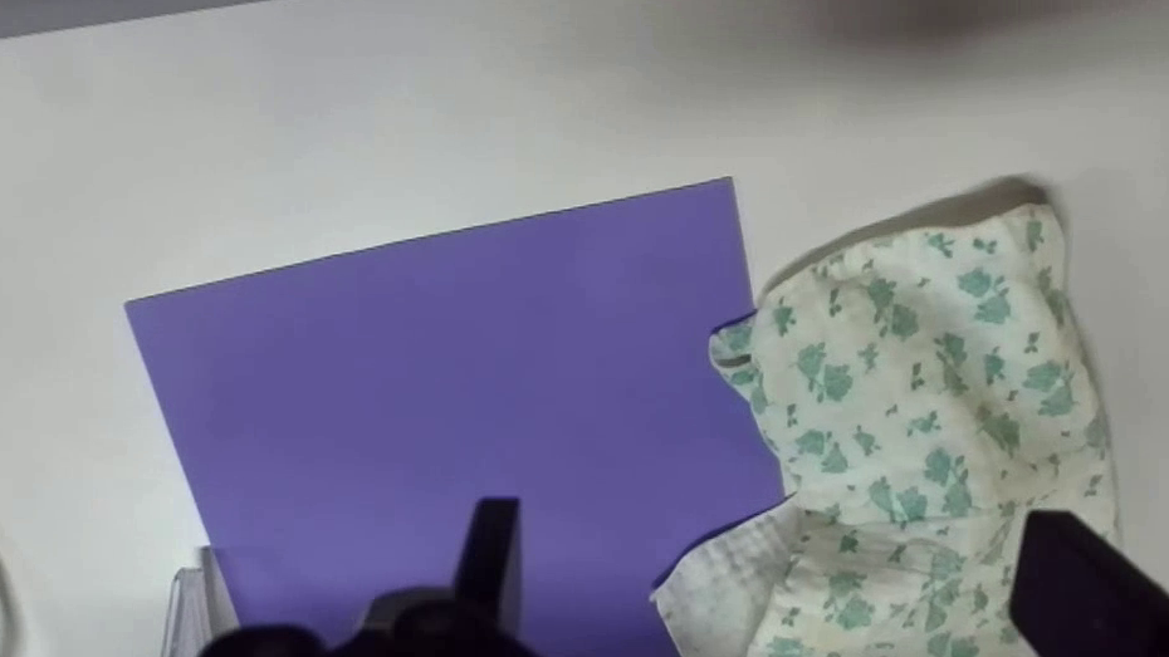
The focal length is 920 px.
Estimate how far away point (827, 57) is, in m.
0.355
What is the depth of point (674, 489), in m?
0.411
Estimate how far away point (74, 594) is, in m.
0.430
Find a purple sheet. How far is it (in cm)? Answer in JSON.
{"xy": [402, 380], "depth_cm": 39.6}
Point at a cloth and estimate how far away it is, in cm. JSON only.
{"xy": [905, 363], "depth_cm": 35.9}
